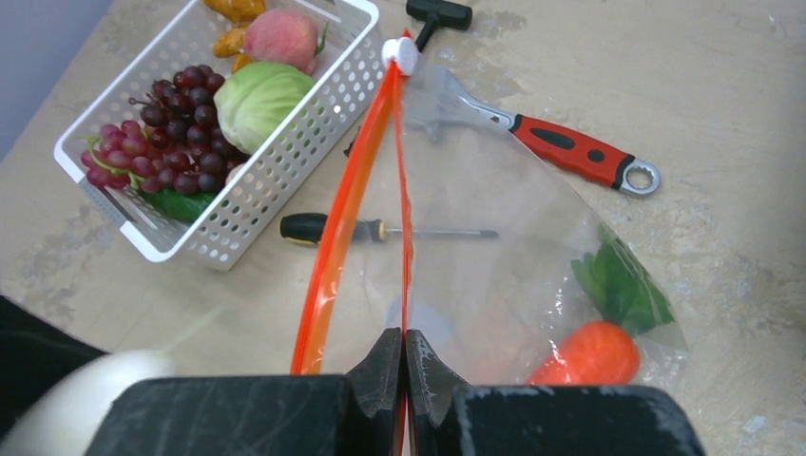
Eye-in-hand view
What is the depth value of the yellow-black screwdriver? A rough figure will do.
0.38m
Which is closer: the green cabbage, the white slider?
the white slider
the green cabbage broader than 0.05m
yes
